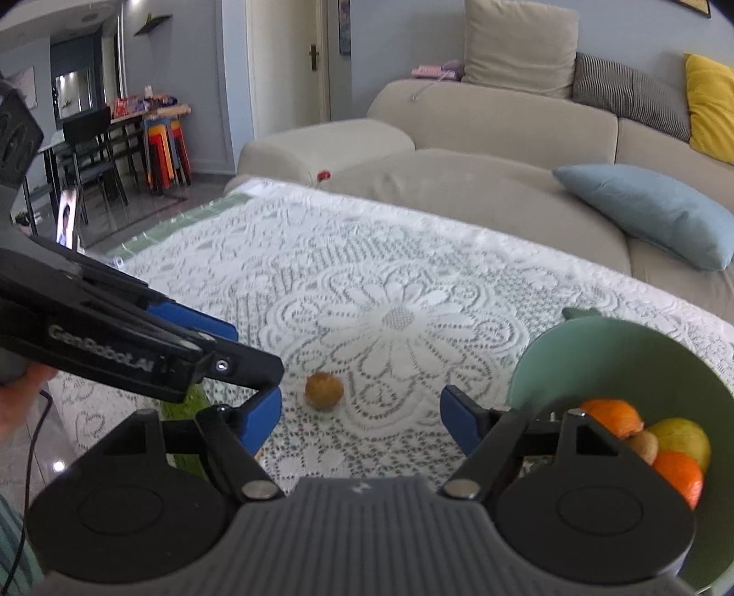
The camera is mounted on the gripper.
Depth reading at the spot at (508, 153)?
a) 2852 mm
b) 1036 mm
c) 4732 mm
d) 1719 mm
-> b) 1036 mm
Depth reading at the spot at (345, 197)?
a) 1655 mm
b) 1032 mm
c) 2652 mm
d) 644 mm
-> d) 644 mm
Depth reading at the spot at (470, 304)?
a) 676 mm
b) 357 mm
-> b) 357 mm
Depth reading at the spot at (114, 491)?
a) 46 mm
b) 97 mm
-> a) 46 mm
Depth reading at the spot at (573, 75)?
a) 1455 mm
b) 512 mm
c) 863 mm
-> c) 863 mm
Depth reading at the spot at (493, 142)?
a) 1054 mm
b) 1710 mm
-> a) 1054 mm
What depth would a depth sensor at the camera report for the spot at (247, 38)?
a) 3325 mm
b) 912 mm
c) 1742 mm
-> c) 1742 mm
